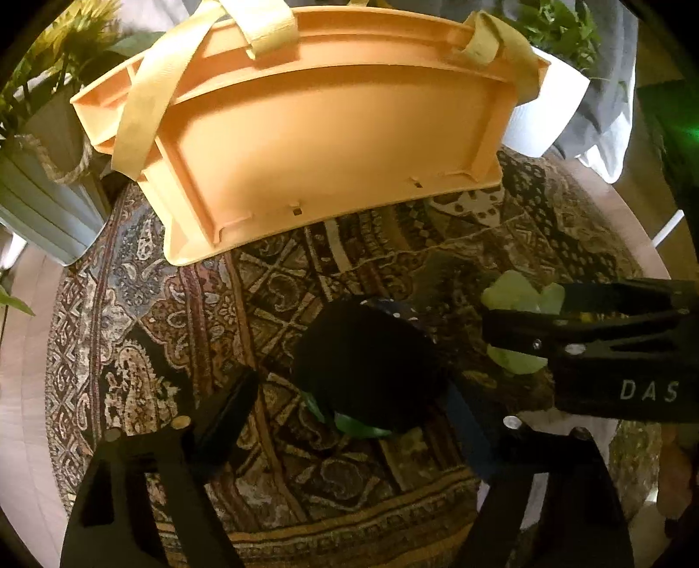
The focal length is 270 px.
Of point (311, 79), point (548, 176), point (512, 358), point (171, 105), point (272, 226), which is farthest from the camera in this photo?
point (548, 176)

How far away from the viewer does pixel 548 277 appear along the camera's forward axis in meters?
0.174

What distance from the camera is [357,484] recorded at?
0.369 ft

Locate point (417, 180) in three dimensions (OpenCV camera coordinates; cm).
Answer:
(5.6, -9.1, 19.1)

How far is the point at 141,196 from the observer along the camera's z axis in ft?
0.686

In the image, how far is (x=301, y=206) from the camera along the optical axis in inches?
6.88

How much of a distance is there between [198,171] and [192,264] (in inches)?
2.84

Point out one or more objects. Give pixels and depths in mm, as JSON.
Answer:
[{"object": "patterned round rug", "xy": [144, 315], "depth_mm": 150}, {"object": "orange crate", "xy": [332, 131], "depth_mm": 133}]

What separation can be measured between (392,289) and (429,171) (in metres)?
0.105

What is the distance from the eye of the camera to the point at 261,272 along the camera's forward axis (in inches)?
6.61

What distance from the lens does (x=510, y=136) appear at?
0.257 metres

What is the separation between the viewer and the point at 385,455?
12.0 cm

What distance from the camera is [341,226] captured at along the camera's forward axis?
0.186m

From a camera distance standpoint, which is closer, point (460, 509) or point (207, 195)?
point (460, 509)

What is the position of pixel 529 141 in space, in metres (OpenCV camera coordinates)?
(0.242, -0.204, 0.247)

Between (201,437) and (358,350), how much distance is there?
0.058 m

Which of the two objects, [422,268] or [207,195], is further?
[422,268]

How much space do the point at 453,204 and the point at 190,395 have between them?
0.775ft
